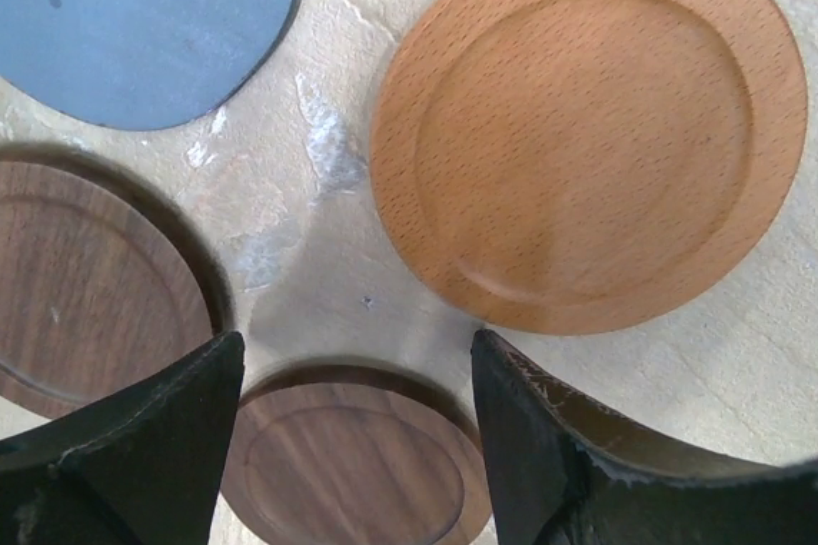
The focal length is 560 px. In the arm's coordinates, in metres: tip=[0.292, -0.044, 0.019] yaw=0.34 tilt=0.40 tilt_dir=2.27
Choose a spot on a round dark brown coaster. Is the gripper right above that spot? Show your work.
Round dark brown coaster: pixel (356, 469)
Going straight down, the gripper lands at: (361, 331)
Offset right in the picture ~ -0.001 m
Offset up in the picture ~ -0.048 m
Picture right, in the arm's axes = (cos(yaw), sin(yaw)) = (cos(0.34), sin(0.34)) = (0.943, 0.333)
Picture up, in the arm's axes = (-sin(yaw), cos(yaw)) = (-0.333, 0.943)
Move = offset right * picture right + offset up * picture up = -0.001 * (0.943, 0.333) + (-0.048) * (-0.333, 0.943) = (0.015, -0.046) m
New position = tip + move = (0.292, -0.044) + (0.015, -0.046) = (0.307, -0.090) m
Distance to move = sqrt(0.015**2 + (-0.046)**2) = 0.048 m
Lined up (within 0.02 m)? 0.048 >= 0.02, so no
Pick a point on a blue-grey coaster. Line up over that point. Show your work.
Blue-grey coaster: pixel (127, 15)
Going straight down, the gripper lands at: (361, 331)
Offset right in the picture ~ -0.049 m
Offset up in the picture ~ 0.081 m
Picture right, in the arm's axes = (cos(yaw), sin(yaw)) = (cos(0.34), sin(0.34)) = (0.943, 0.333)
Picture up, in the arm's axes = (-sin(yaw), cos(yaw)) = (-0.333, 0.943)
Move = offset right * picture right + offset up * picture up = -0.049 * (0.943, 0.333) + 0.081 * (-0.333, 0.943) = (-0.073, 0.060) m
New position = tip + move = (0.292, -0.044) + (-0.073, 0.060) = (0.219, 0.016) m
Distance to move = sqrt((-0.073)**2 + 0.060**2) = 0.094 m
Lined up before moving (within 0.02 m)? 0.094 >= 0.02, so no
